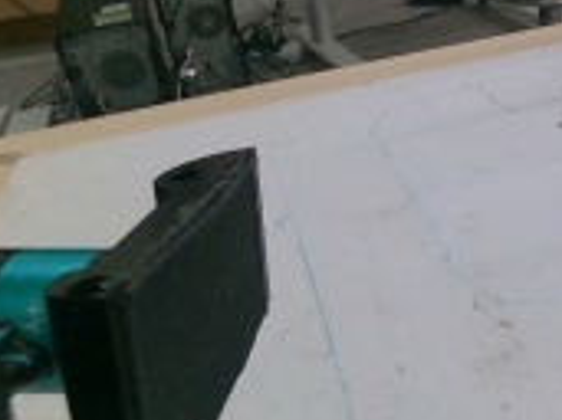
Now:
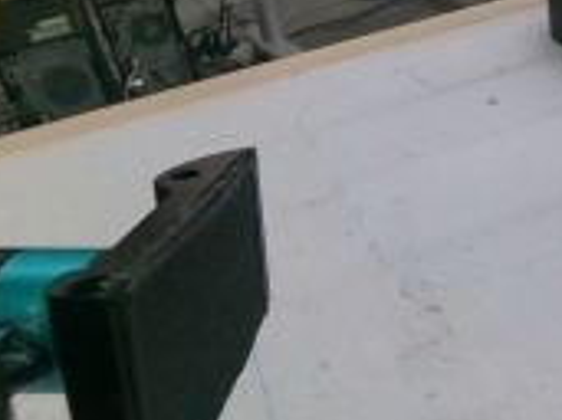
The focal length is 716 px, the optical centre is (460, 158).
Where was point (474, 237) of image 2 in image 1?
[545, 258]
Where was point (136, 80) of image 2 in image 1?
[189, 70]
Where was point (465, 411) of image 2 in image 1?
out of view
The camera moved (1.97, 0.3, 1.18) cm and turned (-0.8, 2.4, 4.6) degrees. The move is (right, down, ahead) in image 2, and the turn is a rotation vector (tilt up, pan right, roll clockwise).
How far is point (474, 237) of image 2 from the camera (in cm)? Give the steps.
In image 1: (545, 258)
Lens distortion: small
Without the rotation = (545, 258) rotated by (0.8, -2.4, -4.6) degrees = (522, 242)
Disparity in x = 522 - 474 = 48 px
Pixels from centre = 522 - 460 = 62 px
Depth = (focal length * move right - pixels from centre * move ahead) / disparity = (716 * 1.97 - 62 * 1.18) / 48 = (1410.52 - 73.16) / 48 = 1337.36 / 48 = 27.9 cm
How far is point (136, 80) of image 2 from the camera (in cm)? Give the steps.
In image 1: (189, 70)
Lens distortion: small
Without the rotation = (189, 70) rotated by (0.8, -2.4, -4.6) degrees = (147, 82)
Disparity in x = 147 - 136 = 11 px
Pixels from centre = 147 - 460 = -313 px
Depth = (focal length * move right - pixels from centre * move ahead) / disparity = (716 * 1.97 - (-313) * 1.18) / 11 = (1410.52 - (-369.34)) / 11 = 1779.86 / 11 = 161.8 cm
